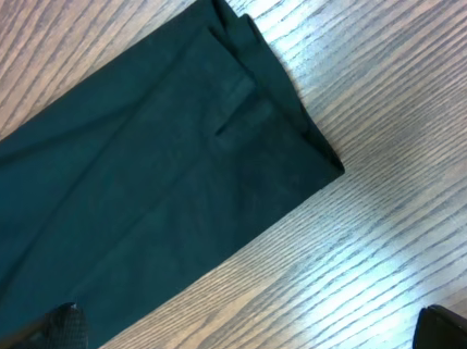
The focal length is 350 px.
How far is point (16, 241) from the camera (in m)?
0.292
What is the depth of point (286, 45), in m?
0.223
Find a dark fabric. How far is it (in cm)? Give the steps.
Position in the image: (177, 152)
Opposite edges: (27, 123), (157, 305)
Size in the image = √((157 − 27)² + (305 − 123)²) = 224 px
True size ≈ 17.1 cm
Depth = focal length × true size / size in the image = 350 × 17.1 / 224 = 26.7 cm
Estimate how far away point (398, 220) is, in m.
0.244
